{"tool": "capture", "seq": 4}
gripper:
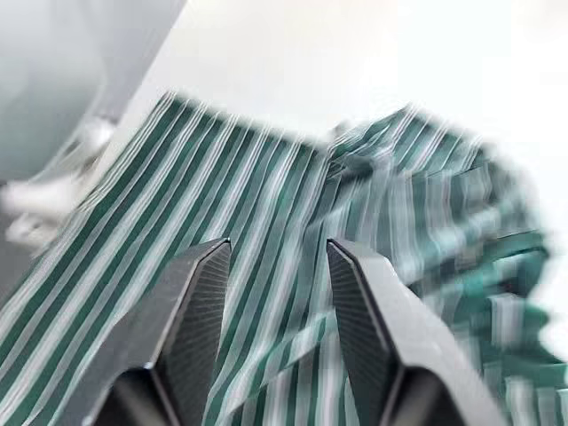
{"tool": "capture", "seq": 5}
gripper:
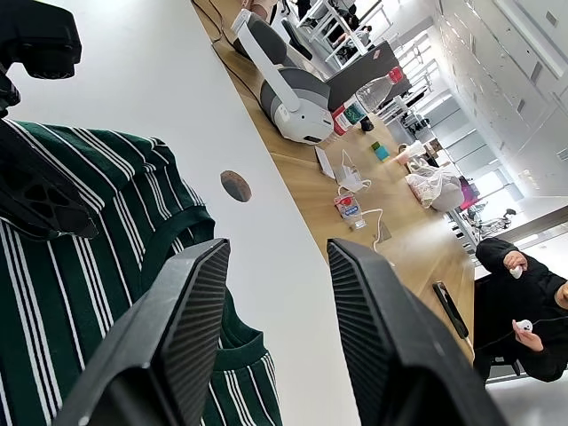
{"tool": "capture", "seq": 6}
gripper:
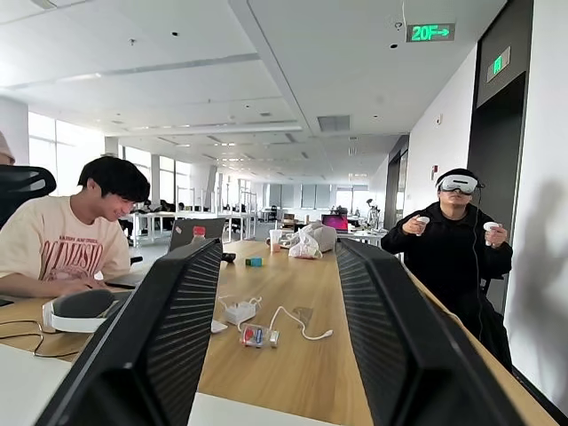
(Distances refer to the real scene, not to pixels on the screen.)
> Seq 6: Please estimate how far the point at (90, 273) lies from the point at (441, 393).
roughly 115 centimetres
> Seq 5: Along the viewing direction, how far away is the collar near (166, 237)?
roughly 24 centimetres
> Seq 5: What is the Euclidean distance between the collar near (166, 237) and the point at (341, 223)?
roughly 39 centimetres
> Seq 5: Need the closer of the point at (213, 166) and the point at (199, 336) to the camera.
the point at (199, 336)
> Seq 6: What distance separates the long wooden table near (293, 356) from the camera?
roughly 53 centimetres
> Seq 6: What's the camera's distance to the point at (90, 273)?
roughly 96 centimetres
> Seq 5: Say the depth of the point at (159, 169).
roughly 27 centimetres
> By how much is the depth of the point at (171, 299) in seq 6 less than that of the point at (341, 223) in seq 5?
49 centimetres
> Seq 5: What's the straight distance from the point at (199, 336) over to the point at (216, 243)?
roughly 3 centimetres
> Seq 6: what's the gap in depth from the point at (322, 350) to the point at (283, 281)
roughly 50 centimetres
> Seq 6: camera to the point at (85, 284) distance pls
roughly 87 centimetres
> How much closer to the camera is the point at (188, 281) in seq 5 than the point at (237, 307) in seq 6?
62 centimetres
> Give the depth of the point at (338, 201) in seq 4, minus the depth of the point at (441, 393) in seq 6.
20 centimetres
